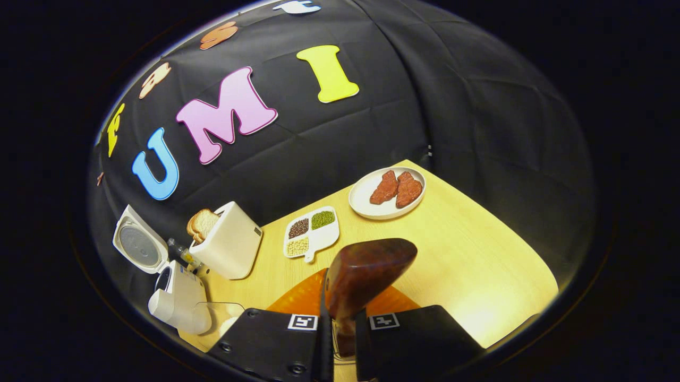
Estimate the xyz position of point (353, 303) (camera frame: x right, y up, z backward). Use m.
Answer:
(0.006, -0.059, -0.067)

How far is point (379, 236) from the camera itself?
1.102 ft

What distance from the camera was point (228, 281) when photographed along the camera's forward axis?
37.2 cm

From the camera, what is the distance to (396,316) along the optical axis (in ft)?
0.21

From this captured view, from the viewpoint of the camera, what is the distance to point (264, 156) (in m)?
0.56

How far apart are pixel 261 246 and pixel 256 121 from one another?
1.576 ft

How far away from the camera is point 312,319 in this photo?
0.210 feet

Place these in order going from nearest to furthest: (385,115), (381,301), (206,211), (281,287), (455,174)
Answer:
(381,301), (281,287), (206,211), (385,115), (455,174)

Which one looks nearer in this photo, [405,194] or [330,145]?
[405,194]

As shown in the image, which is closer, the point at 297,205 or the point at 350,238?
the point at 350,238

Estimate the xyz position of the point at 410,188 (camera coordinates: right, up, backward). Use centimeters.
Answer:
(17.0, 2.1, -38.7)

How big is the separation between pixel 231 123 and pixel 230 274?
0.56 m

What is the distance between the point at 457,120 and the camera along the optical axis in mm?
509

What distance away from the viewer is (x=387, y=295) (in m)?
0.09

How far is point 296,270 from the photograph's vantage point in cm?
33.8

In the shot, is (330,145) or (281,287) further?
(330,145)

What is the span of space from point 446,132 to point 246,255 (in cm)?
90.9

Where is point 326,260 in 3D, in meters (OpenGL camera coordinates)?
(-0.029, -0.155, -0.336)

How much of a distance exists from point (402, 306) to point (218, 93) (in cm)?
76.4

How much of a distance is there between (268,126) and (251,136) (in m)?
0.07

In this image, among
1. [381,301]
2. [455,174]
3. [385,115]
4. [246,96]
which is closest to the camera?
[381,301]

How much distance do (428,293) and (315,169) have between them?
1.879 ft

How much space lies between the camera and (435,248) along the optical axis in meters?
0.26
